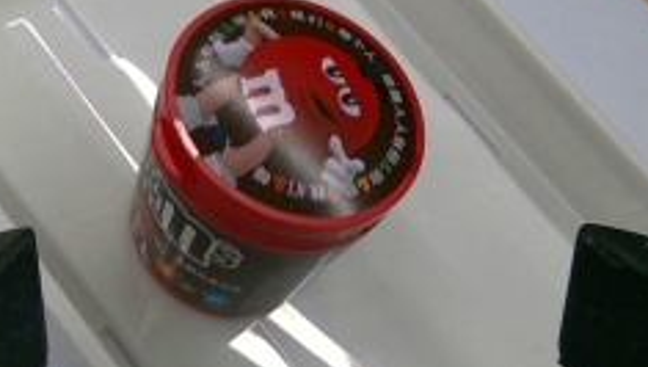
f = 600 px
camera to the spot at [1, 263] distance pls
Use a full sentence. The spot at [1, 263] appears at a camera distance of 75 mm.
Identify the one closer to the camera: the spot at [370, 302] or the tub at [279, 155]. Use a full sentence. Weighing the spot at [370, 302] against the tub at [279, 155] for camera distance, the nearer is the tub at [279, 155].
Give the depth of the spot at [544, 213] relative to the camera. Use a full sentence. The spot at [544, 213] lies at roughly 262 mm from the camera.
